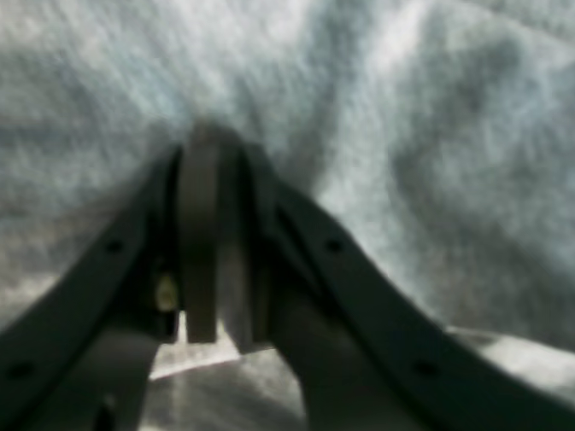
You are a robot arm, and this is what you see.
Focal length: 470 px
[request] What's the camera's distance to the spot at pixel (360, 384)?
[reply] 6.7 cm.
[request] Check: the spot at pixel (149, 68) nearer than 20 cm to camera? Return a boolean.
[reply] True
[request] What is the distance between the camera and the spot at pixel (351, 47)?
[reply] 11.2 cm.
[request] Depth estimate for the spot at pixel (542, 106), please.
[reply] 11.5 cm.
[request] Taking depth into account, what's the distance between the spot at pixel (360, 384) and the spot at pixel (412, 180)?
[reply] 6.5 cm.
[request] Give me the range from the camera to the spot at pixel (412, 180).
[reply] 12.0 cm.
